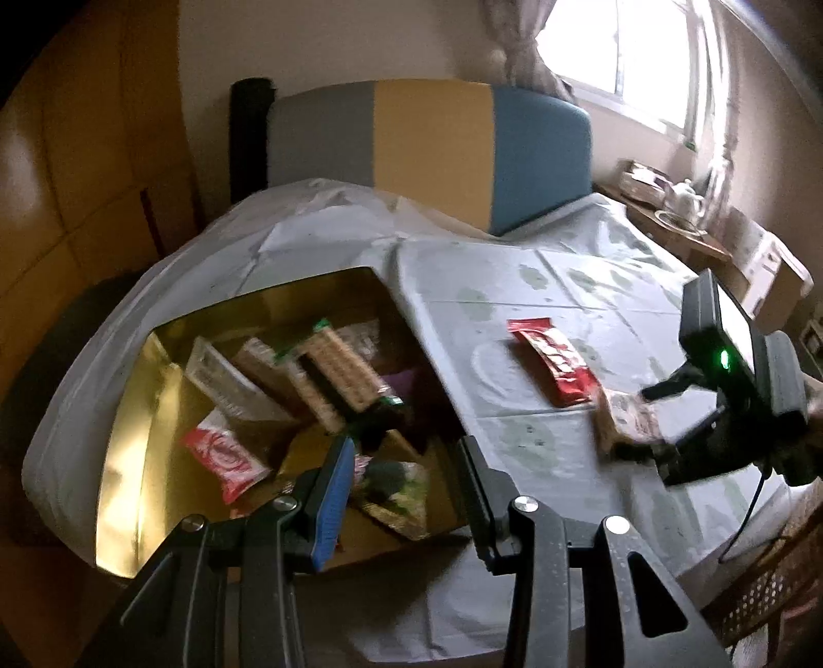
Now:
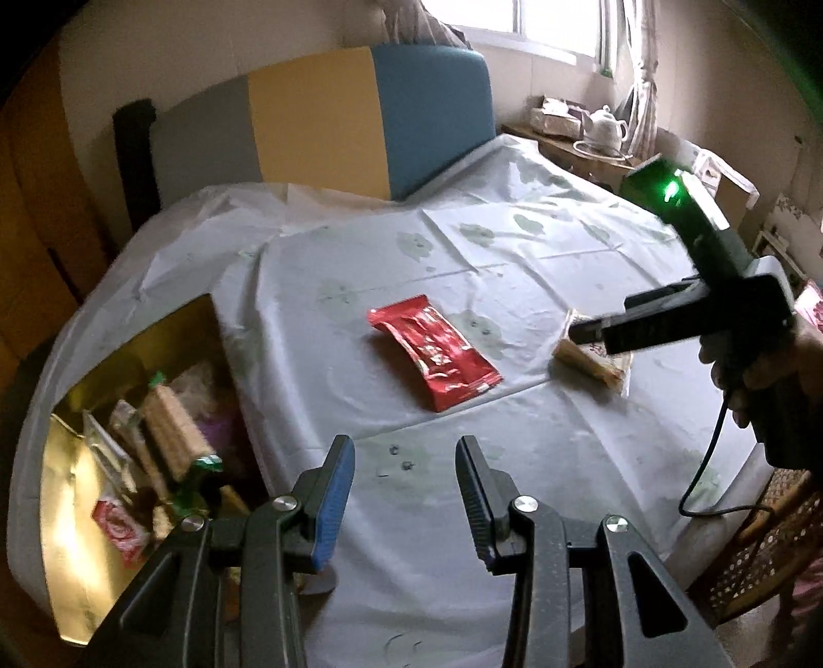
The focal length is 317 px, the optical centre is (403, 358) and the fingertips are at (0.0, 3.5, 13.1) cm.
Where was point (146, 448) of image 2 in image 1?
[308, 381]
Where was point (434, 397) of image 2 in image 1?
[560, 395]
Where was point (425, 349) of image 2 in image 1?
[554, 358]
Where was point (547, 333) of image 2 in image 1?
[635, 369]
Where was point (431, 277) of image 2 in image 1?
[549, 306]
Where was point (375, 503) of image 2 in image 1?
[515, 466]
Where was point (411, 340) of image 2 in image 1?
[543, 349]
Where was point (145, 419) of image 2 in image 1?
[308, 355]
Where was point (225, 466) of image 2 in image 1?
[403, 410]
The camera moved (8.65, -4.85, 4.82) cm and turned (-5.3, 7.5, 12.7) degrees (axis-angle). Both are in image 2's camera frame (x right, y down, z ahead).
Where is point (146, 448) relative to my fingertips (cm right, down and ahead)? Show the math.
Match in image 1: (308, 381)
Lens distortion: too large to triangulate
Depth ≈ 15.9 cm
Right of the camera ≈ -17.8 cm
Down from the camera ≈ 6.2 cm
From the fingertips = (right, down, depth) - fingertips = (-17.8, 6.2, 15.9) - (0.0, 3.5, 13.1) = (-17.8, 2.7, 2.8) cm
Between the fingers? no
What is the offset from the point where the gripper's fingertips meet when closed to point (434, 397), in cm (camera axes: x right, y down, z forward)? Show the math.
Match in image 1: (560, 395)
Lens distortion: too large to triangulate
Depth ≈ 23.0 cm
Right of the camera = (x - centre x) × depth / focal length = (434 - 403) × 23.0 / 317 = 2.2 cm
Down from the camera = (y - centre y) × depth / focal length = (397 - 358) × 23.0 / 317 = 2.8 cm
From the fingertips = (right, down, depth) - fingertips = (2.2, 2.8, 23.0) - (0.0, 3.5, 13.1) = (2.2, -0.7, 9.9) cm
Between the fingers? no
